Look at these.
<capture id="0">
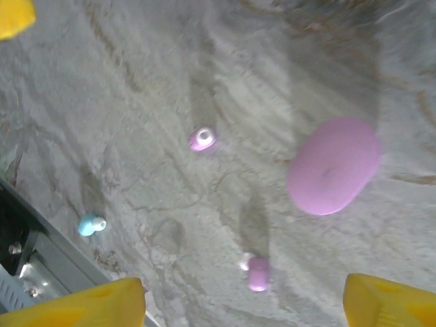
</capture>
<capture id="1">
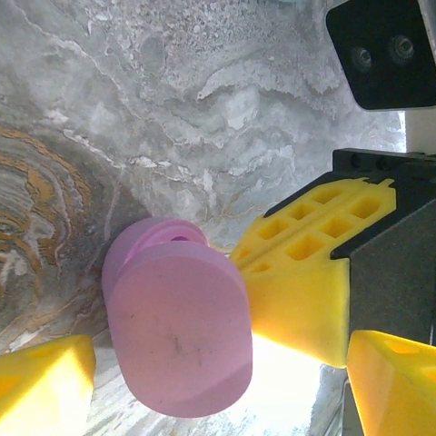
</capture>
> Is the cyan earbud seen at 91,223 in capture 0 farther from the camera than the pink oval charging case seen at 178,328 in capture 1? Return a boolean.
true
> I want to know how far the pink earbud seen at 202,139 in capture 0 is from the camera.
8.3 in
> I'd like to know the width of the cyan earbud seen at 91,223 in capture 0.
1.0 in
